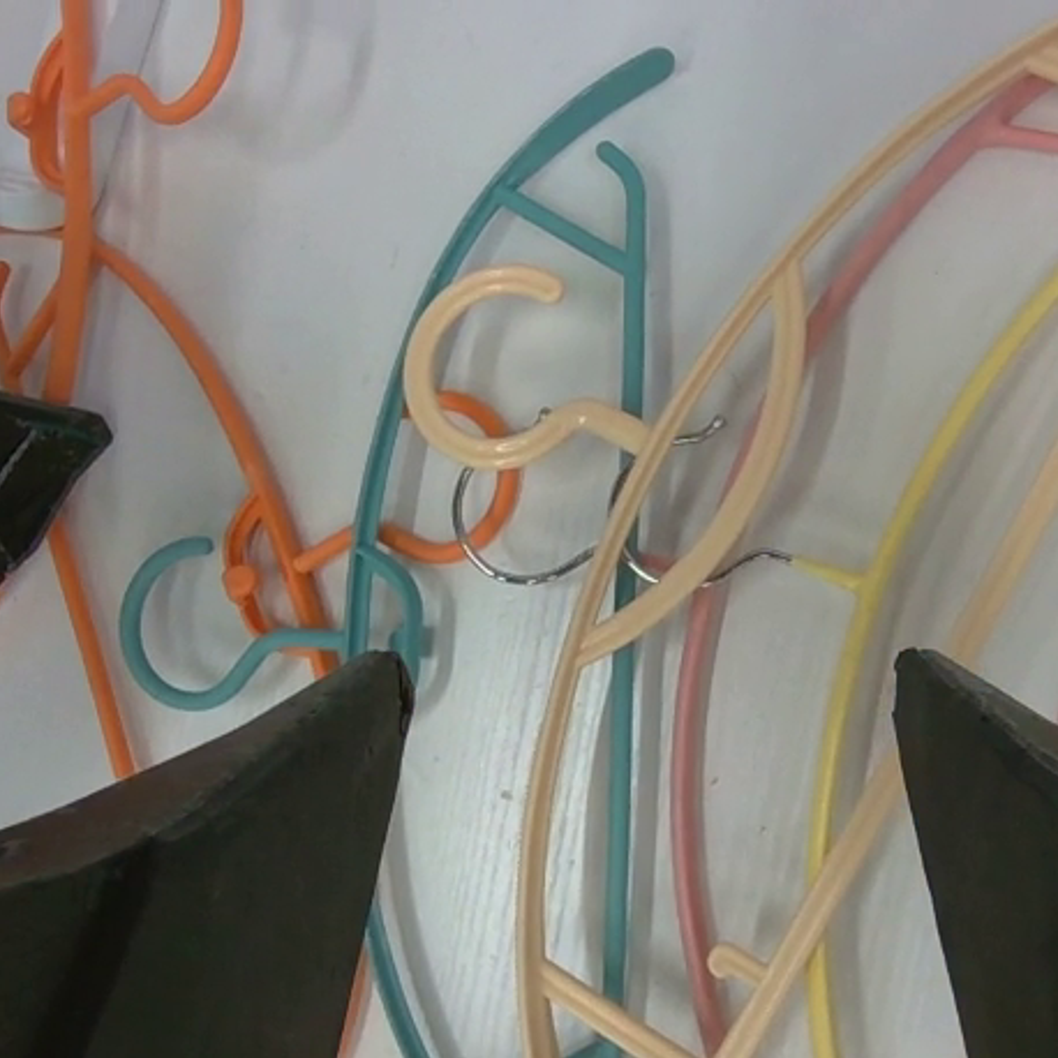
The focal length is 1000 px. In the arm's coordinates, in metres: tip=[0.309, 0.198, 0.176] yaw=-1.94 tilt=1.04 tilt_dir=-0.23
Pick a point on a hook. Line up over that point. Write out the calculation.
Hook: at (146, 571)
Where the gripper would land: (779, 682)
Error right in the picture ≈ -0.223 m
Error up in the picture ≈ 0.039 m
Picture right, in the arm's axes = (cos(yaw), sin(yaw)) = (cos(-1.94), sin(-1.94)) = (-0.361, -0.933)
Picture up, in the arm's axes = (-sin(yaw), cos(yaw)) = (0.933, -0.361)
Move = error right × picture right + error up × picture up = -0.223 × (-0.361, -0.933) + 0.039 × (0.933, -0.361) = (0.117, 0.194) m
New position = tip + move = (0.309, 0.198) + (0.117, 0.194) = (0.426, 0.392) m
Distance to move = √(0.117² + 0.194²) = 0.227 m
Already lined up (within 0.02 m)? 0.227 ≥ 0.02, so no
